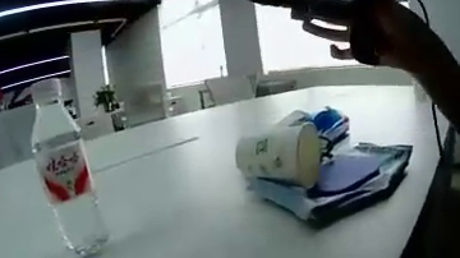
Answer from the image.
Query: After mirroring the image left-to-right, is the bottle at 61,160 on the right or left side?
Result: right
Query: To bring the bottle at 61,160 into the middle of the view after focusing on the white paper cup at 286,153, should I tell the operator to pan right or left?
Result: left
